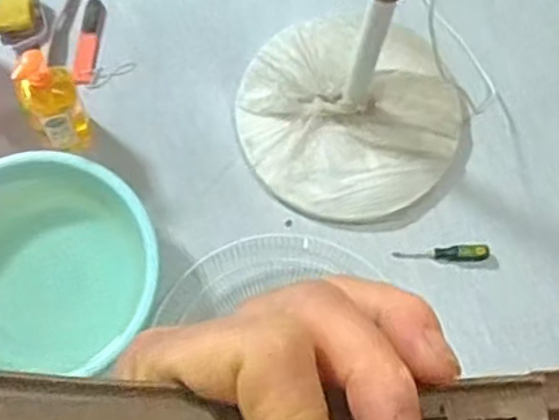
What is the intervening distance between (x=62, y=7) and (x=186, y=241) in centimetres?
52.4

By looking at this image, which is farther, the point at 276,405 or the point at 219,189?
the point at 219,189

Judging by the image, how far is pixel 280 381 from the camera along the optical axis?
0.160 m

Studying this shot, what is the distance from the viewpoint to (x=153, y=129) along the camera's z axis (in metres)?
1.436

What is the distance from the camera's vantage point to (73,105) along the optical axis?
127.3 centimetres

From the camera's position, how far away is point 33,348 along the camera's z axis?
1272 mm

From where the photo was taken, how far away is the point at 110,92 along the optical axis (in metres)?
1.443

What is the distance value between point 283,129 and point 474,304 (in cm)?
45.5

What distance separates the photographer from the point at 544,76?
151.3 centimetres

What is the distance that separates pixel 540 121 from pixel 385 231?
385 millimetres

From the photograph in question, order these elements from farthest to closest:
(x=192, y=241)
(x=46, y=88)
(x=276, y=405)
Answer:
(x=192, y=241), (x=46, y=88), (x=276, y=405)

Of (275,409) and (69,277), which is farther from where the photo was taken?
(69,277)

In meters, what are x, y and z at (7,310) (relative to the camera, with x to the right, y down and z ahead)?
(-0.470, 0.174, 1.257)

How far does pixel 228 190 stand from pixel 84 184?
0.912 feet

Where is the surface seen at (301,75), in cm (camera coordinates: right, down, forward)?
(3.4, -23.9, 139.6)

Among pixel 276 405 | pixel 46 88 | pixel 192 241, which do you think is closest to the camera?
pixel 276 405

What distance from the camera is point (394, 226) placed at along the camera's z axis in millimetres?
1356

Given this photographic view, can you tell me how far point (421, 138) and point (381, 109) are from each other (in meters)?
0.091

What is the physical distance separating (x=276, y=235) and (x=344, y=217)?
0.134m

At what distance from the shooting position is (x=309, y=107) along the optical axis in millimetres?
1381

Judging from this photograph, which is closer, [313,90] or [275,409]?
[275,409]

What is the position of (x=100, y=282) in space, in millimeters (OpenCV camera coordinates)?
(-317, 129, 1307)

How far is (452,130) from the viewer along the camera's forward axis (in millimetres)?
1442
